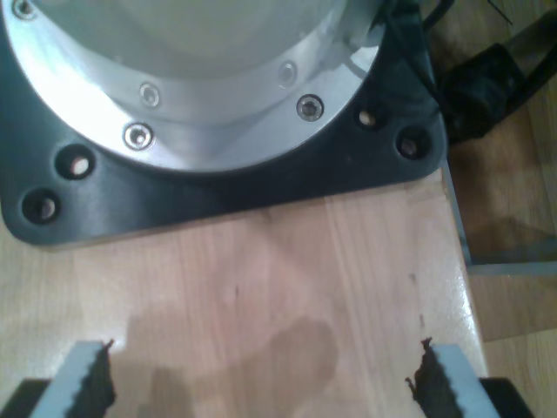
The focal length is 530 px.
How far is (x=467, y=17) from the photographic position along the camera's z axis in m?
1.048

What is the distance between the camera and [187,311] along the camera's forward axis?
6.89 inches

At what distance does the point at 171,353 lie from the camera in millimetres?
173

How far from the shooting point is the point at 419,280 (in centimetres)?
18.3

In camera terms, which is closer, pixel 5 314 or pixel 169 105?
pixel 169 105

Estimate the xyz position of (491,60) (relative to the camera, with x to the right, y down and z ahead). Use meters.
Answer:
(0.400, -0.288, 1.013)

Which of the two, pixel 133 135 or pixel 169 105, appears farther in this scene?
pixel 133 135

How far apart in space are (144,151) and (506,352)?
2.997 feet

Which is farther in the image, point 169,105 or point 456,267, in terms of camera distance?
point 456,267

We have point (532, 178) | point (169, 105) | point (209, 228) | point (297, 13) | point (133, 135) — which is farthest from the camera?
point (532, 178)

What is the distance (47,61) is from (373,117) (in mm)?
101

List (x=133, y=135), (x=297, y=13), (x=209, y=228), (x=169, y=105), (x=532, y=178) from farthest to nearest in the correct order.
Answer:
(x=532, y=178), (x=209, y=228), (x=133, y=135), (x=169, y=105), (x=297, y=13)

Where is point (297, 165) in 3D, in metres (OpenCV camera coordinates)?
(0.005, -0.015, 0.164)

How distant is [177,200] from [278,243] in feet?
0.121

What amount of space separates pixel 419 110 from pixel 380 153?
21mm

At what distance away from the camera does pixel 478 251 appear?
37.30 inches

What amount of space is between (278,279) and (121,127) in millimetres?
70

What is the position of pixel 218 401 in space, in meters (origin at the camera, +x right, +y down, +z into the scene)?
(-0.020, 0.061, 0.173)

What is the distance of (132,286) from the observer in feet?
0.572

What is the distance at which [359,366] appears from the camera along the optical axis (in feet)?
0.582

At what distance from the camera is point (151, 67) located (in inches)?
3.82

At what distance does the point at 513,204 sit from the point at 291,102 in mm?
922

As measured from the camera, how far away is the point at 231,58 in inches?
3.77
